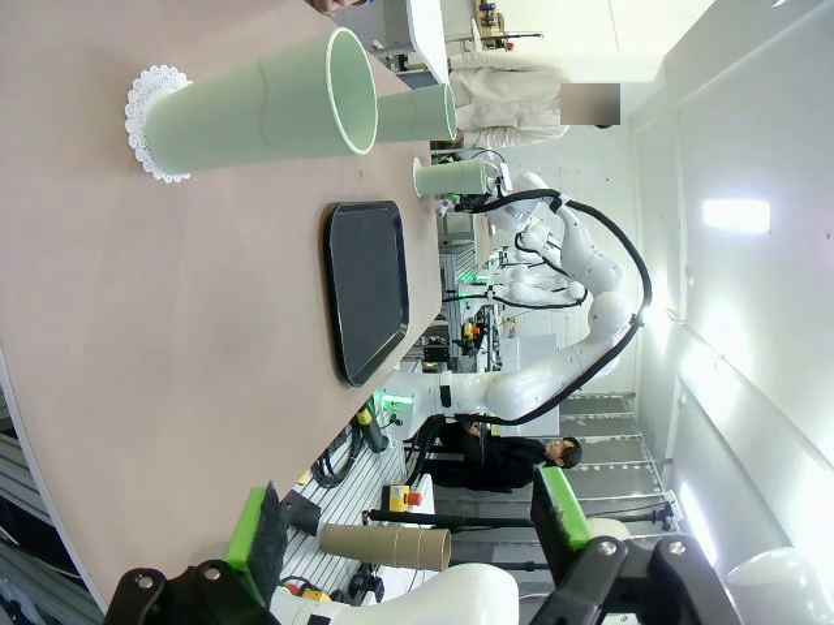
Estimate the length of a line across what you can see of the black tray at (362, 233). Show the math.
Physical size ≈ 26.4 cm
Opposite edges: (359, 203), (375, 370)
Apparent size = sqrt((375 - 359)^2 + (370 - 203)^2) = 168 px
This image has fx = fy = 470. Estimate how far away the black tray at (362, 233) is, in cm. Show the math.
Depth = focal length * physical size / apparent size = 470 * 26.4 / 168 = 73.9 cm
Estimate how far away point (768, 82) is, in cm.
203.8
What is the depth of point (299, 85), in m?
0.246
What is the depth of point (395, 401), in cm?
121.0
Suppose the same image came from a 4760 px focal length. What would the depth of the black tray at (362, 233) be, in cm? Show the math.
Depth = focal length * physical size / apparent size = 4760 * 26.4 / 168 = 748.0 cm
